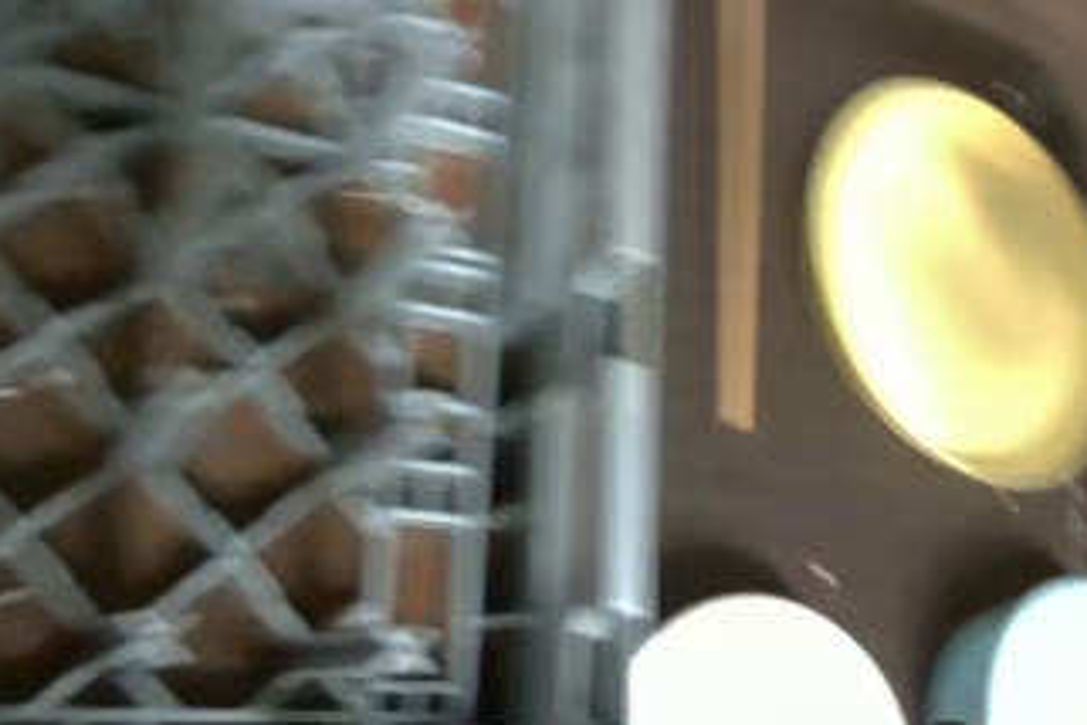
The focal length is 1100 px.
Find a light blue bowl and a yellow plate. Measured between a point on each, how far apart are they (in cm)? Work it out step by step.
Light blue bowl: at (1054, 675), depth ≈ 47.2 cm
Yellow plate: at (956, 245), depth ≈ 51.0 cm
Difference in the image plane ≈ 19.3 cm
Depth difference = 51.0 - 47.2 = 3.8 cm
Total distance = sqrt(difference in the image plane^2 + depth difference^2) = sqrt(19.3^2 + 3.8^2) = 19.7 cm
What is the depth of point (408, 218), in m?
0.360
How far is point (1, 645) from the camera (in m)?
0.281
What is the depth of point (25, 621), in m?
0.285
